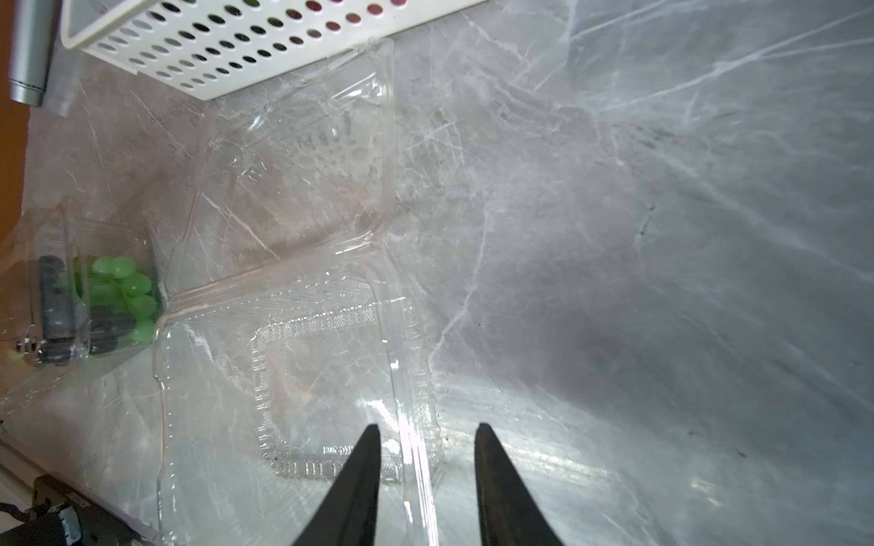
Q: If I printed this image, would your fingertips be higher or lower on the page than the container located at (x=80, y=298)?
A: lower
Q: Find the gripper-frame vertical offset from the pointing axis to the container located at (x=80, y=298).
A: down: 3.7 centimeters
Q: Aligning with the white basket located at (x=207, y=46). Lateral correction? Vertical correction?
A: left: 14.9 centimeters, up: 11.9 centimeters
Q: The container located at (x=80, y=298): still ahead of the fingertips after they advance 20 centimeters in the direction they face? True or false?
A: false
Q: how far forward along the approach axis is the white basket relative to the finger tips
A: about 18.0 centimeters
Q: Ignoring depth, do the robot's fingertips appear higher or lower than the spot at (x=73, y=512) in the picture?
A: higher
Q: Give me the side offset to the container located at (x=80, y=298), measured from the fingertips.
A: left: 26.7 centimeters
